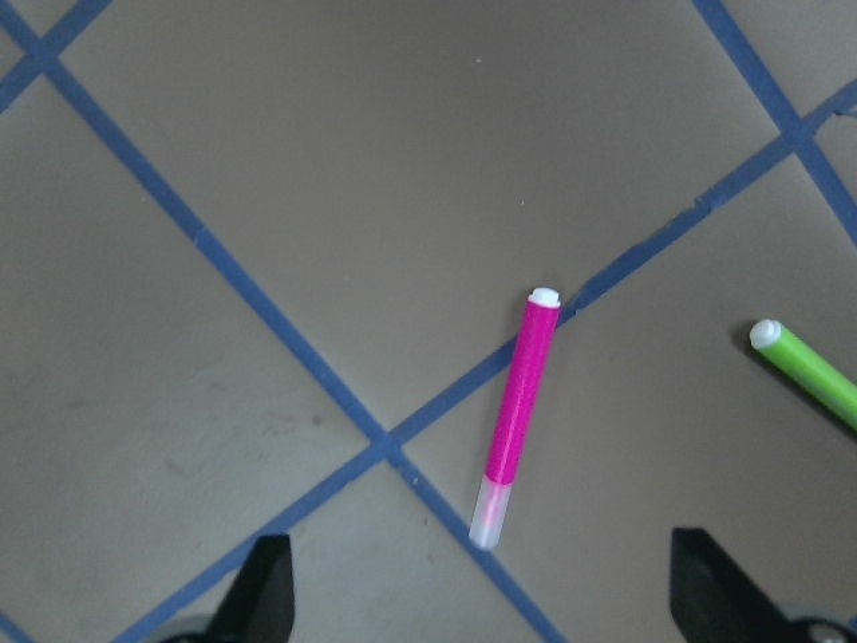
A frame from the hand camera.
Q: right of the claw: the pink pen at (542, 304)? Reply YES or NO.
A: YES
Q: For the tool to point directly at the pink pen at (542, 304), does it move up or down in the camera picture?
A: up
Q: Would the pink pen at (542, 304) remain out ahead of the end effector after it moves 20 centimetres forward? Reply YES or NO.
A: NO
